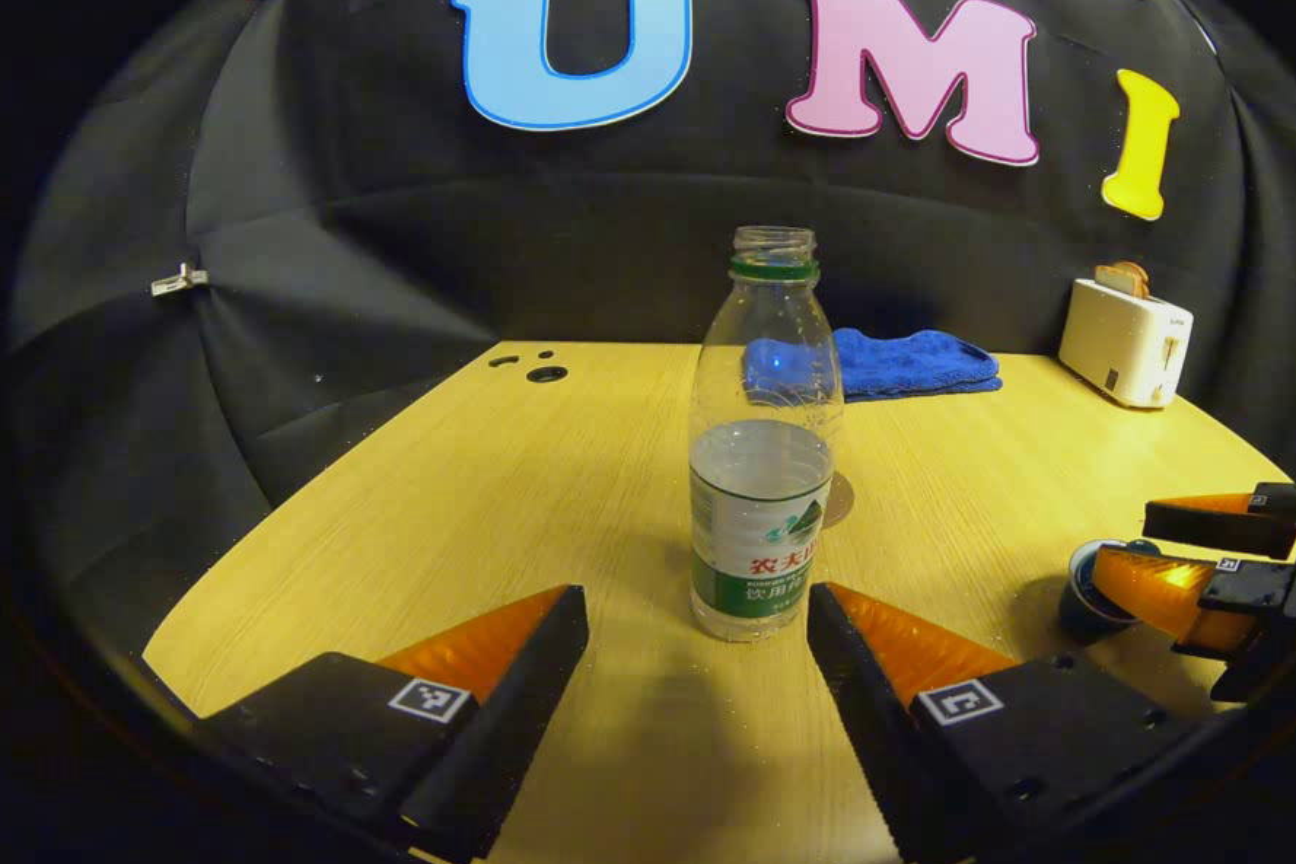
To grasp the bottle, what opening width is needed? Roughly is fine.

approximately 6 cm

